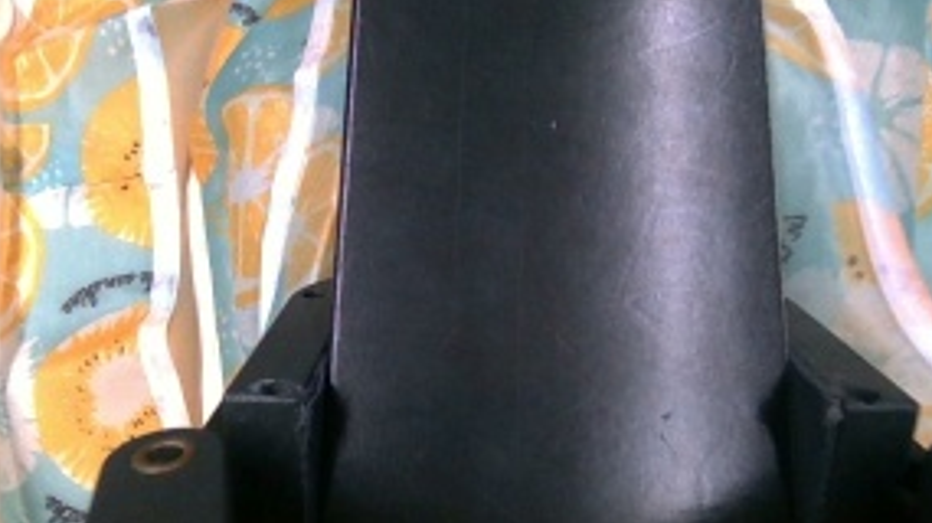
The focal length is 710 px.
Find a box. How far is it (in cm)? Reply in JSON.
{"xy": [554, 178], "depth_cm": 8.4}
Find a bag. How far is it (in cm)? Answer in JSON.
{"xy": [99, 210], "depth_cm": 19.0}
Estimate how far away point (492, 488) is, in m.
0.076
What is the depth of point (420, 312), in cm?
8.0
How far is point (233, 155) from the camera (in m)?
0.194
